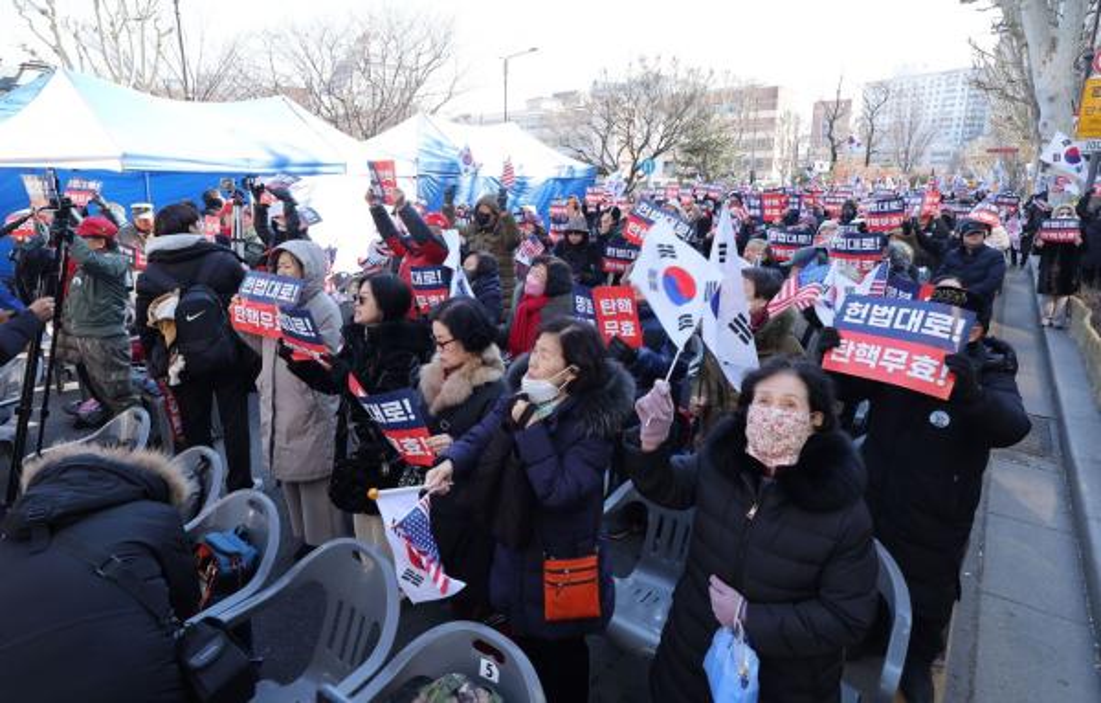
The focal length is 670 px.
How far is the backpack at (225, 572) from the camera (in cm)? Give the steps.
Endpoints: (209, 530), (208, 607)
True span: about 31.7 cm
Span in pixels = sqrt((209 - 208)^2 + (607 - 530)^2) = 77 px
Depth = focal length * true span / span in pixels = 670 * 31.7 / 77 = 275.8 cm
